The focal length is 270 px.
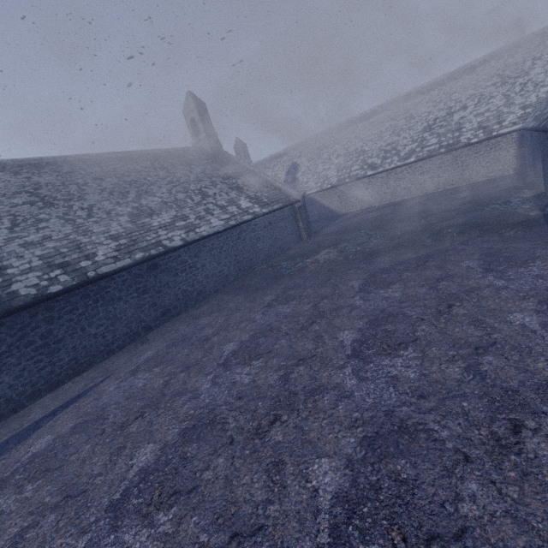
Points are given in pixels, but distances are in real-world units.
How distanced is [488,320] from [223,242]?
38.7ft

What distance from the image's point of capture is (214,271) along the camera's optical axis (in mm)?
14016

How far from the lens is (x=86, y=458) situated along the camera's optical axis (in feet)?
17.4

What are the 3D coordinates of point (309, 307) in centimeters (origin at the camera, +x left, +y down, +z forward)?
(-113, 107, 869)

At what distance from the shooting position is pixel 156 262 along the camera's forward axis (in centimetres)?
1170

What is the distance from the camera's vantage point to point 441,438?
11.7 ft

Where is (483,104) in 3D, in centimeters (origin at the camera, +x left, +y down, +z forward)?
(-1591, -1292, 2083)

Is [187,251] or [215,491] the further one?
[187,251]

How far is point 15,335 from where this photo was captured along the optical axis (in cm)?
820

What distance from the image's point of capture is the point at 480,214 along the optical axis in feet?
41.0

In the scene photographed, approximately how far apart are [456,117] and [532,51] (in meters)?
6.21

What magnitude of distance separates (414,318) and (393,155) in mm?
22484

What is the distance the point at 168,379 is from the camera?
23.6ft

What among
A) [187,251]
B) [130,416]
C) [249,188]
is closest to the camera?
[130,416]

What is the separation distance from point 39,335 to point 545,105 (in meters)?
25.8

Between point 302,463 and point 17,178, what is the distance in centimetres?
1657

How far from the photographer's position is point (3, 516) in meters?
4.59

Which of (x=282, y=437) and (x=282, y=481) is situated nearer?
(x=282, y=481)

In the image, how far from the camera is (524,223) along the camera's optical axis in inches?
386

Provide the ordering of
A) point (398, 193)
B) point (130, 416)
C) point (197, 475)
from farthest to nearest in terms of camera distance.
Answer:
1. point (398, 193)
2. point (130, 416)
3. point (197, 475)

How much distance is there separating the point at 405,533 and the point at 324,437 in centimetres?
147

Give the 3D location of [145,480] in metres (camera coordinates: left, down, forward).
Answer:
(2.05, 3.30, 4.38)

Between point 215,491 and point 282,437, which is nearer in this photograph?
point 215,491
